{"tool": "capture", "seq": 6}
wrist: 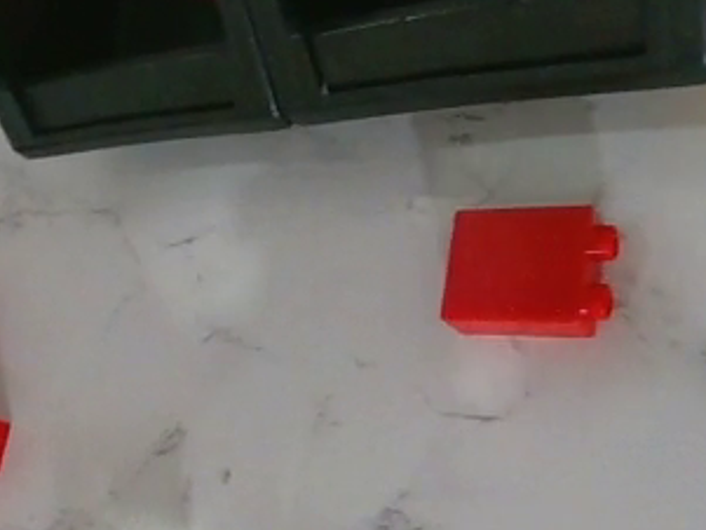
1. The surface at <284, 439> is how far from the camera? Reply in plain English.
Roughly 278 mm from the viewpoint.
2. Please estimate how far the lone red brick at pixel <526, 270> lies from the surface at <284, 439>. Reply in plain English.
Straight line: 90 mm.
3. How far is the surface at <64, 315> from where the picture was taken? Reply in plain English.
Maybe 343 mm.
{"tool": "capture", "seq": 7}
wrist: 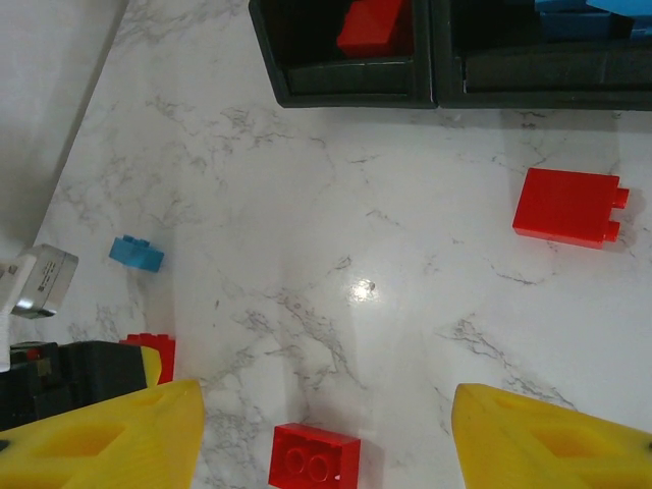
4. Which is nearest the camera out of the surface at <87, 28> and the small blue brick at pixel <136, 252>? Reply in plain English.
The small blue brick at pixel <136, 252> is closer.
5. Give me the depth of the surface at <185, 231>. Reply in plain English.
It's roughly 359 mm from the lens.
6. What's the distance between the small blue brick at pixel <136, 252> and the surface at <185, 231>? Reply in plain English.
~45 mm
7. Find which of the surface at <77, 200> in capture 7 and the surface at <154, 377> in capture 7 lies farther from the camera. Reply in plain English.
I think the surface at <77, 200> in capture 7.
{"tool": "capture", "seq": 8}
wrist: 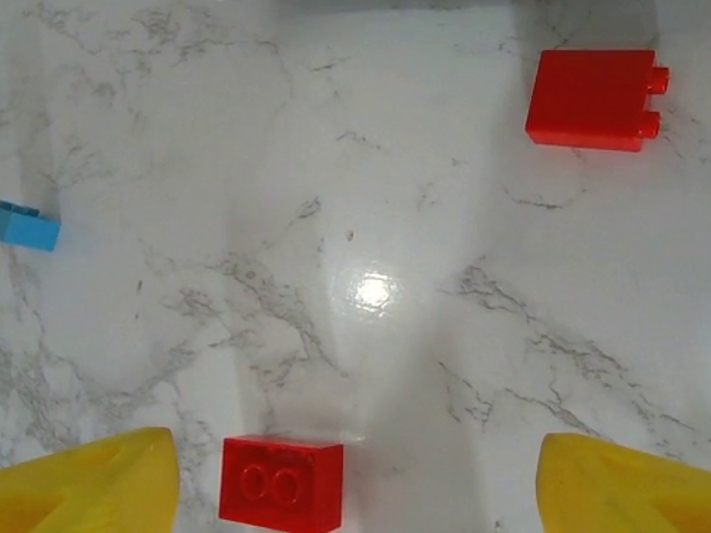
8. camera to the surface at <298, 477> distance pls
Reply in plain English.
It's roughly 225 mm from the lens.
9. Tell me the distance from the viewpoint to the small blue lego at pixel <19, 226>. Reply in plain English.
It's about 345 mm away.
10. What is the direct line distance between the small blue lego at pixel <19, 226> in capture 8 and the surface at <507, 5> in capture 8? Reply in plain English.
That's roughly 299 mm.
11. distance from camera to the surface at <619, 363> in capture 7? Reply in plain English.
About 175 mm.
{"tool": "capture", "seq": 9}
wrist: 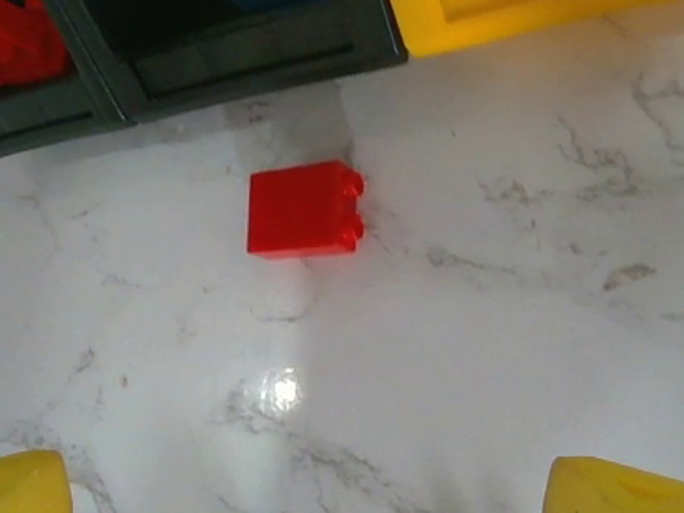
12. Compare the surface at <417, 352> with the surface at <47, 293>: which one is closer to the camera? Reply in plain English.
The closer one is the surface at <417, 352>.
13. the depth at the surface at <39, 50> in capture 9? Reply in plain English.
Around 289 mm.
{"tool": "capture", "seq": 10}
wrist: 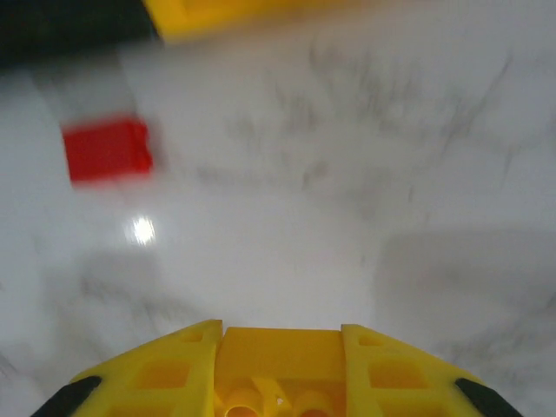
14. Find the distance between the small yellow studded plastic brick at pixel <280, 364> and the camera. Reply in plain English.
The camera is 71 mm from the small yellow studded plastic brick at pixel <280, 364>.
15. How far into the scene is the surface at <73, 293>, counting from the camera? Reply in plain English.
It's 199 mm away.
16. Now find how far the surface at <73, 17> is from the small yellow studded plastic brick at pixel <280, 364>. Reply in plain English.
It's about 167 mm.
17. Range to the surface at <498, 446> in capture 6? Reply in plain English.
It's about 246 mm away.
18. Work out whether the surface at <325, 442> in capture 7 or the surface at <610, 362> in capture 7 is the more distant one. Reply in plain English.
The surface at <325, 442> in capture 7, it's more distant.
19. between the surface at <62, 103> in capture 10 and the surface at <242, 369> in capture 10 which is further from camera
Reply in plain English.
The surface at <62, 103> in capture 10 is the farther one.
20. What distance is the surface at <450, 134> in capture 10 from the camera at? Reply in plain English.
Approximately 164 mm.
